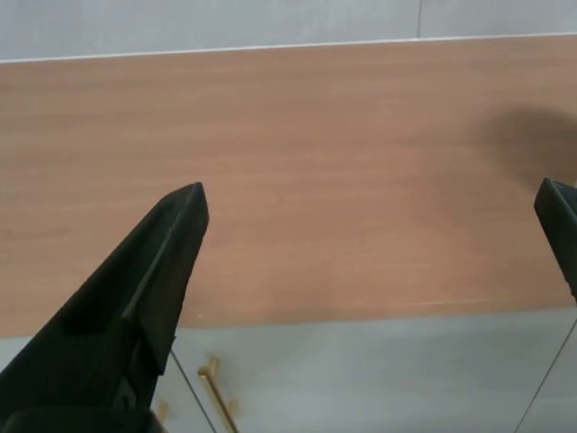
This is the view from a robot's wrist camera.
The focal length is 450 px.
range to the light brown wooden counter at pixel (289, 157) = 53.2 cm
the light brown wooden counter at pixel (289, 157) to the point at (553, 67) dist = 47.3 cm
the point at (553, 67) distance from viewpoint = 66.4 cm
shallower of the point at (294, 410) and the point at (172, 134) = the point at (294, 410)
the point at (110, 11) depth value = 77.6 cm
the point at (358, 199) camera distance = 46.1 cm
